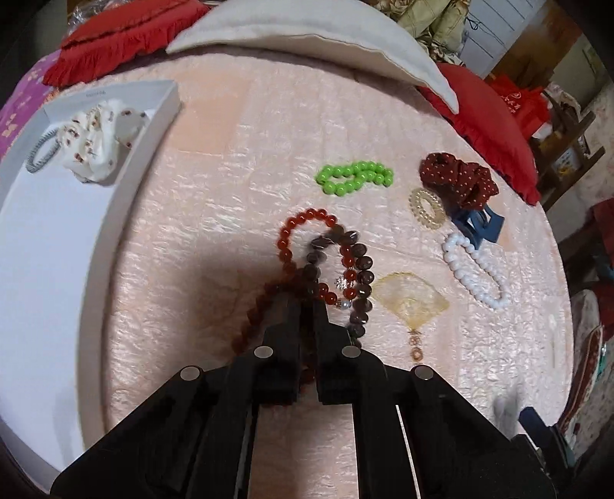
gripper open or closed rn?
It looks closed or nearly so, with the two black fingers close together over the beads.
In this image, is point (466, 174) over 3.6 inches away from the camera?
yep
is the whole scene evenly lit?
No, there's a darker shadow on the bedspread around the gripper and beside the tray.
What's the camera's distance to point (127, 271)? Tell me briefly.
Its depth is about 4.5 inches.
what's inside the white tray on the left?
A white patterned scrunchie and a grey coiled band are in the tray.
